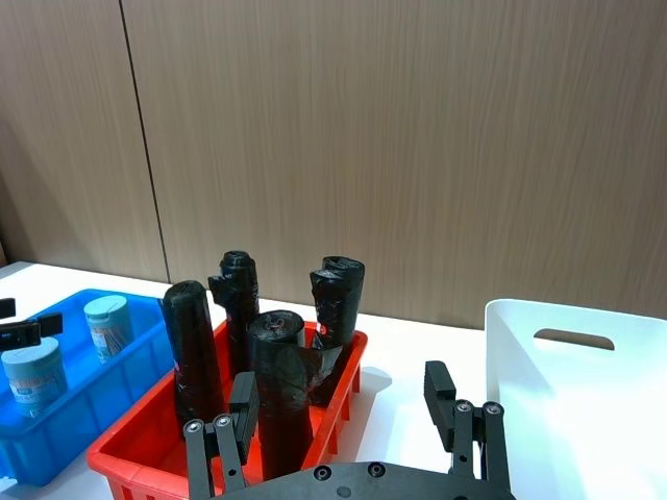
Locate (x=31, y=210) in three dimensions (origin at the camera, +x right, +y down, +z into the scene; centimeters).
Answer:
(-59.6, -7.9, 80.8)

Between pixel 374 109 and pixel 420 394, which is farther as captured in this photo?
pixel 374 109

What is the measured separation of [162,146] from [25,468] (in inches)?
18.80

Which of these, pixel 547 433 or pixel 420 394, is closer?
pixel 547 433

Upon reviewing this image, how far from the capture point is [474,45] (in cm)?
48.2

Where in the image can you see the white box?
(584, 345)

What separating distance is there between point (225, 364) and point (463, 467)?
1.345 feet

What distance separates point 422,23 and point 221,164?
351mm

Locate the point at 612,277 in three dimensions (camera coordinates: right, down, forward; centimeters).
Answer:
(36.3, 3.5, 52.6)

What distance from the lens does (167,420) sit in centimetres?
39.7

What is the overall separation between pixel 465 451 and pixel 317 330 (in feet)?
1.080

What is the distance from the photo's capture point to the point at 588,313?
428 millimetres

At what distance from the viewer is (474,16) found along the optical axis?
0.471 metres

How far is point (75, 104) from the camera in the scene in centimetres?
68.9

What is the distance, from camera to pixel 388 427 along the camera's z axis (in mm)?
435

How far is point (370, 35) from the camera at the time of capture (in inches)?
20.24

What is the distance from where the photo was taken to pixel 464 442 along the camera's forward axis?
12.7cm

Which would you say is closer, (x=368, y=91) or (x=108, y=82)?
(x=368, y=91)
